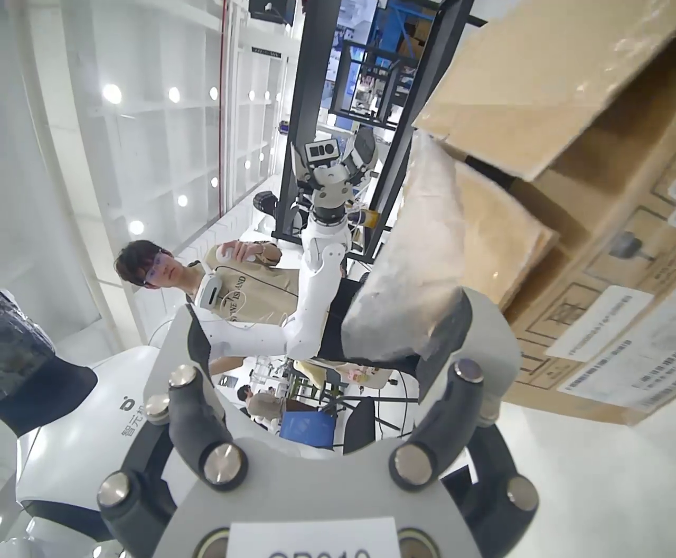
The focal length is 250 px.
(1) the depth at pixel (195, 43)?
Solution: 357.0 cm
(2) Distance from pixel (564, 305) to pixel (195, 527)?
Solution: 15.8 cm
(3) What distance is pixel (564, 305) from the camera at?
Solution: 11.5 cm
(4) In this image, which is closer: pixel (194, 276) or pixel (336, 173)?
Solution: pixel (336, 173)
